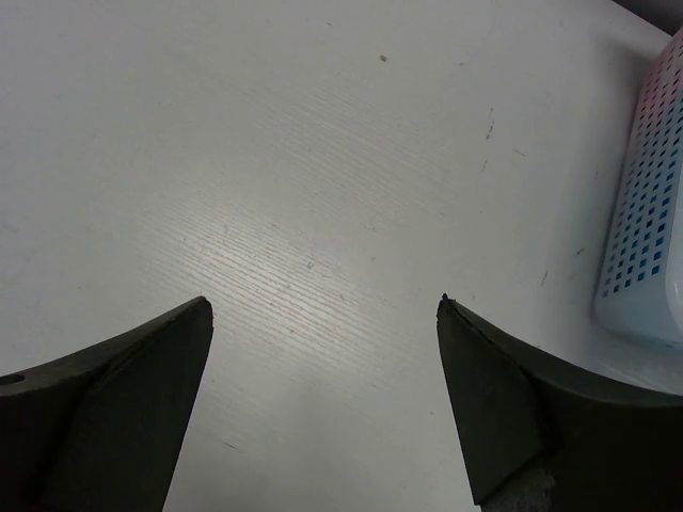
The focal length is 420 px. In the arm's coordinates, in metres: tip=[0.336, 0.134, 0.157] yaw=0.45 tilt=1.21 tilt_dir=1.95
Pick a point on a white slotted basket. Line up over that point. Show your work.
White slotted basket: at (651, 213)
Spot straight below the gripper: (295, 351)
Gap right in the picture ≈ 0.237 m
Gap up in the picture ≈ 0.091 m
Picture right, in the arm's axes = (cos(yaw), sin(yaw)) = (cos(0.45), sin(0.45)) = (0.900, 0.435)
Picture up, in the arm's axes = (-sin(yaw), cos(yaw)) = (-0.435, 0.900)
Move = gap right × picture right + gap up × picture up = 0.237 × (0.900, 0.435) + 0.091 × (-0.435, 0.900) = (0.174, 0.185) m
Target = tip + move = (0.336, 0.134) + (0.174, 0.185) = (0.510, 0.319) m
Length of the move = √(0.174² + 0.185²) = 0.254 m
Lined up already (within 0.02 m)? 0.254 ≥ 0.02, so no
